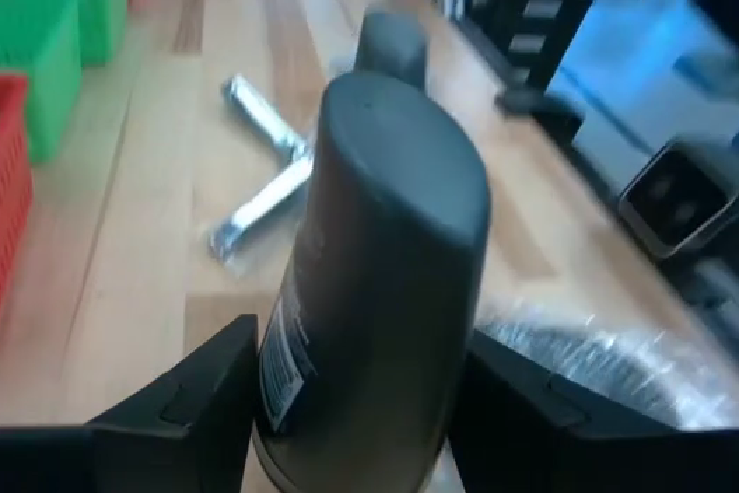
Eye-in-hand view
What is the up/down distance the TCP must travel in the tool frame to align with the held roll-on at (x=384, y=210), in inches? up 1.6in
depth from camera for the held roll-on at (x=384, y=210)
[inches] about 2.3in
